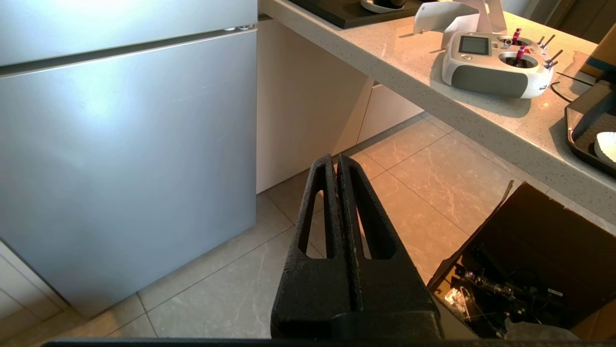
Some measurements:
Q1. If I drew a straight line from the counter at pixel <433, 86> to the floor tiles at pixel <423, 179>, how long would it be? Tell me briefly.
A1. Roughly 45.3 inches in a straight line.

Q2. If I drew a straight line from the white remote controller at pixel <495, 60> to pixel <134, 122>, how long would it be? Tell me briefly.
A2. Roughly 27.2 inches in a straight line.

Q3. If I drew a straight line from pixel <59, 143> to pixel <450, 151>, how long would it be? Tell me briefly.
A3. Roughly 68.0 inches in a straight line.

